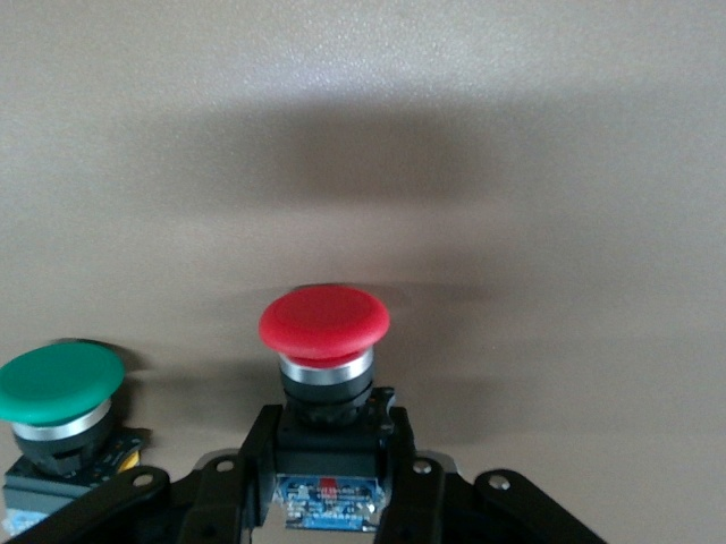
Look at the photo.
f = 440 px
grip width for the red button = 1.5 inches.
